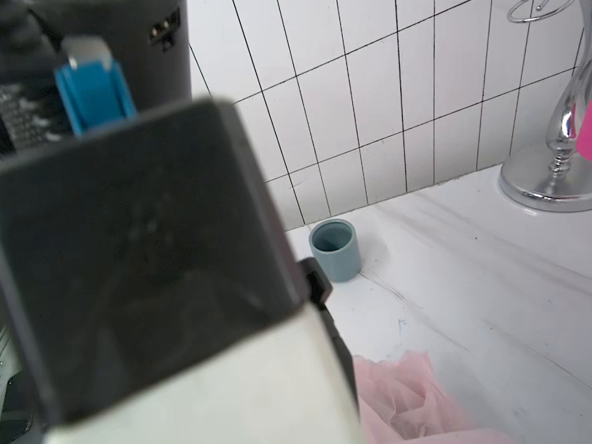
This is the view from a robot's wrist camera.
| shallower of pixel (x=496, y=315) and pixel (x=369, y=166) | pixel (x=496, y=315) |
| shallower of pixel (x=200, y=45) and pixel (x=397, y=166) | pixel (x=200, y=45) |
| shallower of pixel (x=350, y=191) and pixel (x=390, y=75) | pixel (x=390, y=75) |
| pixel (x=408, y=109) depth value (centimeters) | 64.1 |
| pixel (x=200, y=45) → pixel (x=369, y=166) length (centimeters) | 38.1 |
